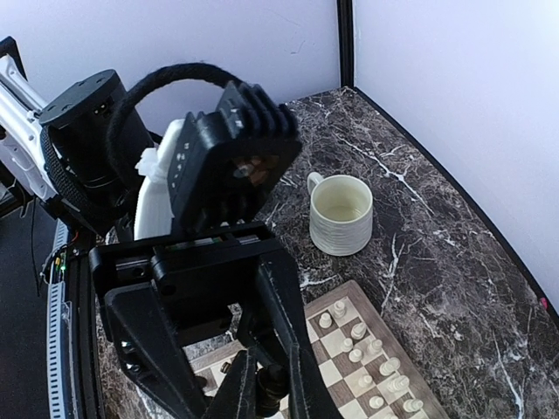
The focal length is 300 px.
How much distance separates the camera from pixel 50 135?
0.453 ft

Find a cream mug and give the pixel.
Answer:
(341, 214)

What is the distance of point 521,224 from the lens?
0.384m

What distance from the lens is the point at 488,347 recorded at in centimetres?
31.9

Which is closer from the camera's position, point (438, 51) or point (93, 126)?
point (93, 126)

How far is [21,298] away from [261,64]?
81.6 cm

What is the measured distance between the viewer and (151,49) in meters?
0.584

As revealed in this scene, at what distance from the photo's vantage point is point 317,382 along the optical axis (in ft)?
0.233

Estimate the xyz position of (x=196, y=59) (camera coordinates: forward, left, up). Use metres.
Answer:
(0.644, 0.181, 0.363)

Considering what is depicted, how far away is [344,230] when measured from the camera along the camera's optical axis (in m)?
0.401

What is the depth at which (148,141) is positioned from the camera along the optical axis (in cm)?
18.0

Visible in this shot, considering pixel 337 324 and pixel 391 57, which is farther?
pixel 391 57

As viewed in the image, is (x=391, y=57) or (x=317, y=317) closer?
(x=317, y=317)

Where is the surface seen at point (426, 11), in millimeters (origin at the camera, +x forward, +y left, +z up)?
(411, -284, 362)

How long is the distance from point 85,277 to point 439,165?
754 millimetres

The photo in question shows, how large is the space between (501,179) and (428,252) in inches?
7.48

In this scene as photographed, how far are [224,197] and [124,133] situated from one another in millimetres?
86

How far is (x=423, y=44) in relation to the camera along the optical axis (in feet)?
1.525
